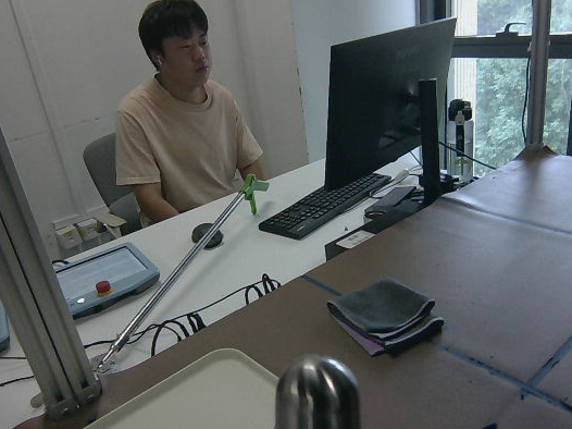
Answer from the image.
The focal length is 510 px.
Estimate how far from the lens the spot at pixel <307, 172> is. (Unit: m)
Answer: 1.685 meters from the camera.
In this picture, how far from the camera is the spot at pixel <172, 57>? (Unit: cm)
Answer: Around 150.6 centimeters.
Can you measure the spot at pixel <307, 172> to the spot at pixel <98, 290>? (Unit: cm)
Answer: The distance is about 83.7 centimeters.
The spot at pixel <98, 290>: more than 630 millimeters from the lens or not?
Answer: Yes.
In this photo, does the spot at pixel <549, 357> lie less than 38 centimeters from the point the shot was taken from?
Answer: No.
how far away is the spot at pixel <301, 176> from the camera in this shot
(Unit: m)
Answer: Maybe 1.648 meters.
